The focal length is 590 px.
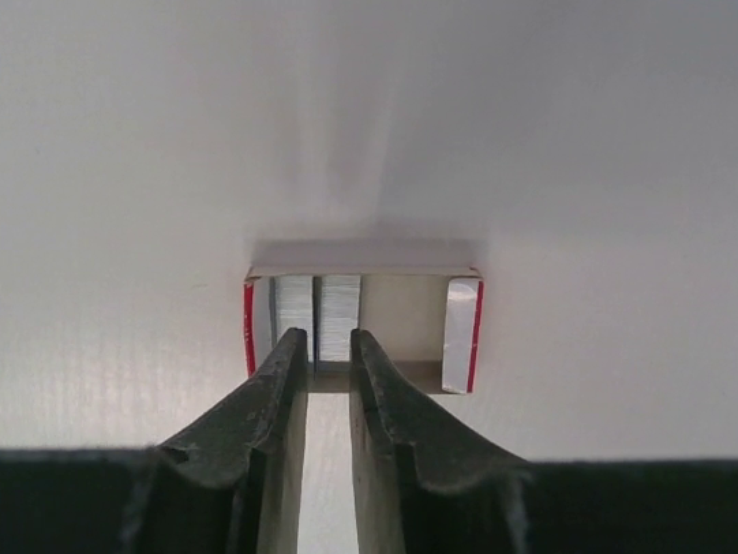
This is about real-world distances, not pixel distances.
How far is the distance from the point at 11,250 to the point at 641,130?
0.18m

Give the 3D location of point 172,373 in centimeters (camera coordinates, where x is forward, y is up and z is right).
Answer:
(18.5, -3.1, -6.3)

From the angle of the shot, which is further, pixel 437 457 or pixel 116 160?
pixel 116 160

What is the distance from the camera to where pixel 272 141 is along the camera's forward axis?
16.1 centimetres

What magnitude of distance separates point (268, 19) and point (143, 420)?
5.15 inches

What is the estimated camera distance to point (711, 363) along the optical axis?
0.623ft

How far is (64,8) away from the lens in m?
0.15

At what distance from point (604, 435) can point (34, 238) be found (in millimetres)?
191

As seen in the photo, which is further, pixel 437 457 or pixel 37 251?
pixel 37 251

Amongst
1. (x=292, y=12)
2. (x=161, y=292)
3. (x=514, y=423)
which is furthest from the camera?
(x=514, y=423)

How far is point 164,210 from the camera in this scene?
0.17 meters

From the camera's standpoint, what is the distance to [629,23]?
155mm

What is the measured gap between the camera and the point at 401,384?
10.3 centimetres

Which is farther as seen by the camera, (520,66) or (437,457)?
(520,66)

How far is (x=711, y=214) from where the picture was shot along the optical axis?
173 millimetres

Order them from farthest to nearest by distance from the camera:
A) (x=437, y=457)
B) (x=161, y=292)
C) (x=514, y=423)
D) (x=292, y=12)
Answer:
(x=514, y=423) > (x=161, y=292) > (x=292, y=12) > (x=437, y=457)

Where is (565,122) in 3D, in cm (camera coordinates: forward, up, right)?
(16.3, 4.2, 5.3)

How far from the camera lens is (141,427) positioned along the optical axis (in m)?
0.19

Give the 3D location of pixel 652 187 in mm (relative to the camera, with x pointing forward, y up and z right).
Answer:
(170, 25, 80)

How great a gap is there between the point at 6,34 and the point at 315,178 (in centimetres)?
9.1

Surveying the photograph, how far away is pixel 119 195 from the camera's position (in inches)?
6.48
